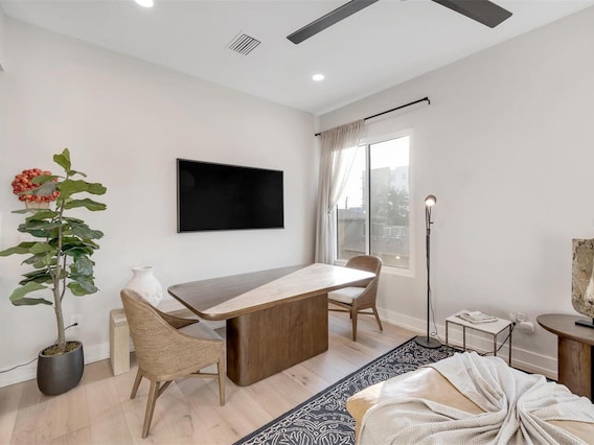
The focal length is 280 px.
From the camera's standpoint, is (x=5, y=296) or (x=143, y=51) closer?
(x=5, y=296)

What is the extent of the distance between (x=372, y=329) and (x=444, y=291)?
910 millimetres

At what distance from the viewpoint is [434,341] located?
2997 millimetres

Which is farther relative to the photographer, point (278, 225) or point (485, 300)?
point (278, 225)

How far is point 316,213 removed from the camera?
14.6 feet

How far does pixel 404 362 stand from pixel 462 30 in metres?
2.98

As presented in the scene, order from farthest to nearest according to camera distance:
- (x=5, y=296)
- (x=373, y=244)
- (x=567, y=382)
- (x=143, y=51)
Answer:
(x=373, y=244), (x=143, y=51), (x=5, y=296), (x=567, y=382)

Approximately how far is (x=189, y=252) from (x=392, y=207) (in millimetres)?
2527

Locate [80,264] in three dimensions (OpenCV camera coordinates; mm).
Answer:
(-1657, 324, 2162)

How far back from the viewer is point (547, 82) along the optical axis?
7.88 ft

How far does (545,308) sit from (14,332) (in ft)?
14.5

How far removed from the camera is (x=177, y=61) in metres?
2.92

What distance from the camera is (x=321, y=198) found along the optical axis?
427cm

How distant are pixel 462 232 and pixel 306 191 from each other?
2.20m

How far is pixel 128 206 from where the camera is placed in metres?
2.79

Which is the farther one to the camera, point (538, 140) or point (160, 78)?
point (160, 78)

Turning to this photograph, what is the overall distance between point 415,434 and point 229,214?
2.90 m

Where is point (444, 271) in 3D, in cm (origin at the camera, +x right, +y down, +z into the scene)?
(159, 52, 305)

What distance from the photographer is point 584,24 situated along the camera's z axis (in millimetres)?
2231

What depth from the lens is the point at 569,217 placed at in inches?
90.7

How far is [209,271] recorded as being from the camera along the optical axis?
3.35m

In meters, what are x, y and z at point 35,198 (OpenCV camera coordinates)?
(-2.04, -0.18, 2.21)

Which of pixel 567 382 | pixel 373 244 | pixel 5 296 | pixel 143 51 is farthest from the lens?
pixel 373 244
